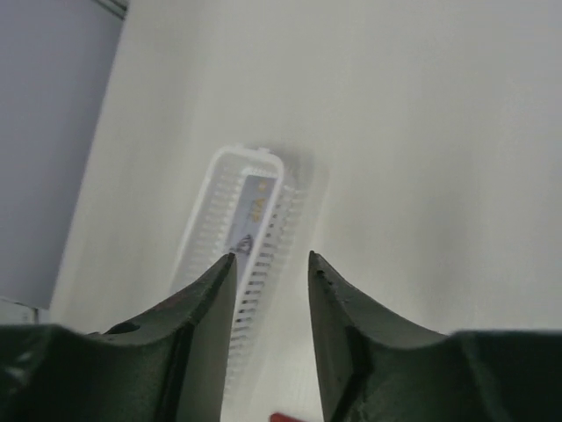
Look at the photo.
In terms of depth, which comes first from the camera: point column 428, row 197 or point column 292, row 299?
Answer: point column 428, row 197
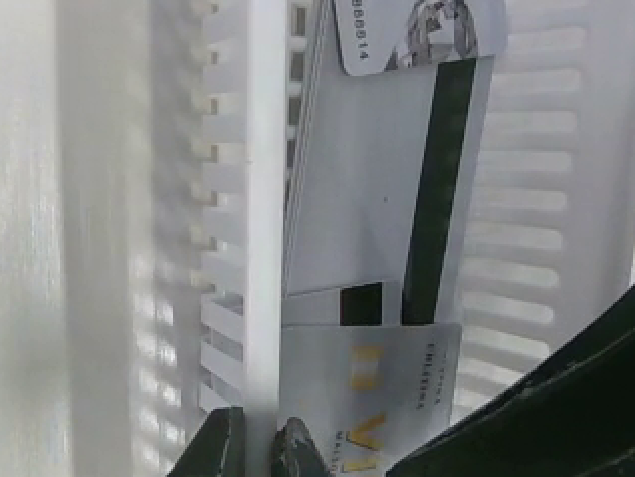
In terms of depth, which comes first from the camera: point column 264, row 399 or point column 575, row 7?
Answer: point column 264, row 399
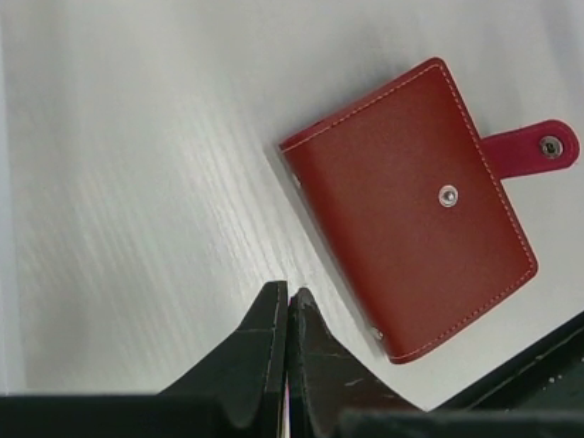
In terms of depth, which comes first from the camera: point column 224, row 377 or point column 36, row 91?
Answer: point column 224, row 377
